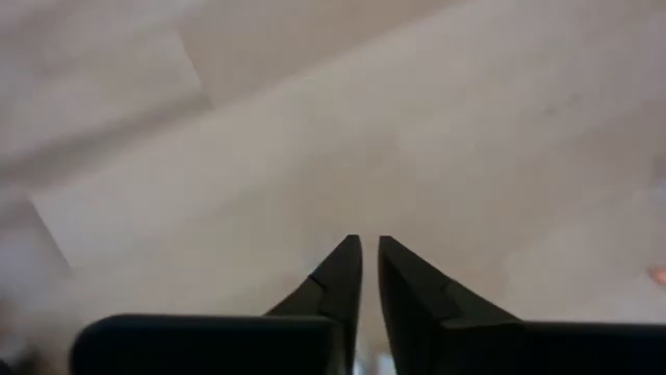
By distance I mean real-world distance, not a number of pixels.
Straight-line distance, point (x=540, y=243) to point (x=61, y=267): 11 in.
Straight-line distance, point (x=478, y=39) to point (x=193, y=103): 6 in.
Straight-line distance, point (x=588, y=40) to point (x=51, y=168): 12 in.
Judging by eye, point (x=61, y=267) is 7 in from the camera.
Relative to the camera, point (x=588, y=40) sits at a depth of 7 in.
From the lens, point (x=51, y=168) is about 7 in away.
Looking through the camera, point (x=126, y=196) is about 7 in away.
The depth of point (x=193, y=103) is 7 in.
